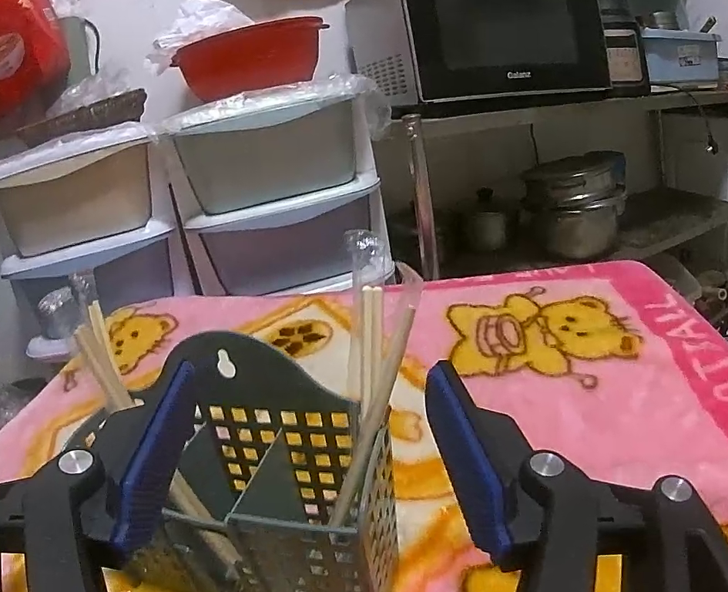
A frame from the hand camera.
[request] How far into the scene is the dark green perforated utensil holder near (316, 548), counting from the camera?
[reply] About 18.8 centimeters
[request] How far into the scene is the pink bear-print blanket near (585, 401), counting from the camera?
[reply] About 37.9 centimeters
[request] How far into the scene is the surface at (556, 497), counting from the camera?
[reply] About 7.5 centimeters
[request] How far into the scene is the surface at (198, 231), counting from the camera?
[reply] About 73.8 centimeters
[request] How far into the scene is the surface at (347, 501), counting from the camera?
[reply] About 21.8 centimeters
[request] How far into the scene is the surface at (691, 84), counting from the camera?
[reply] About 101.4 centimeters
